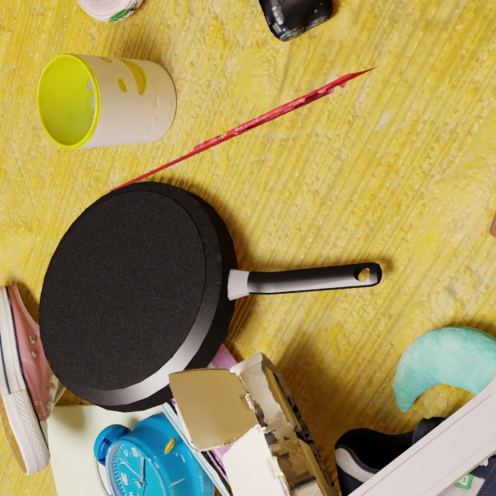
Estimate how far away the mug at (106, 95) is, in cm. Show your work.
Endpoints: (36, 101), (176, 101)
Real span ≈ 13.1 cm
Apparent span = 176 − 36 = 140 px
Focal length ≈ 730 px
Depth = focal length × real span / apparent span = 730 × 13.1 / 140 = 68.3 cm
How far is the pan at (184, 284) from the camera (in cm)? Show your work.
Endpoints: (103, 407), (370, 262)
Real span ≈ 27.5 cm
Apparent span = √((370 − 103)² + (407 − 262)²) = 304 px
Depth = focal length × real span / apparent span = 730 × 27.5 / 304 = 66.0 cm
